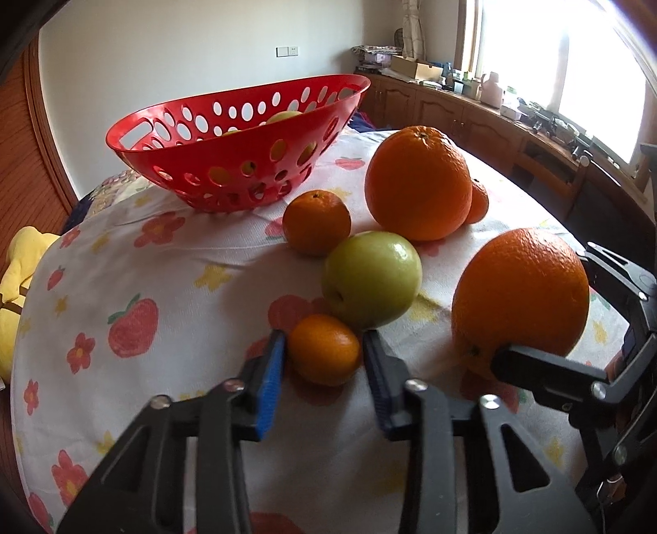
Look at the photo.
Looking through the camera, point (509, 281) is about 0.083 metres away.
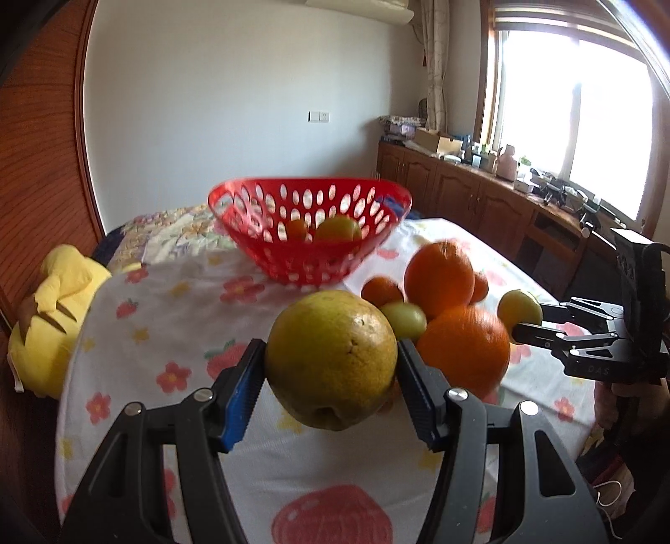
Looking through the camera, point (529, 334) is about 0.172 metres away.
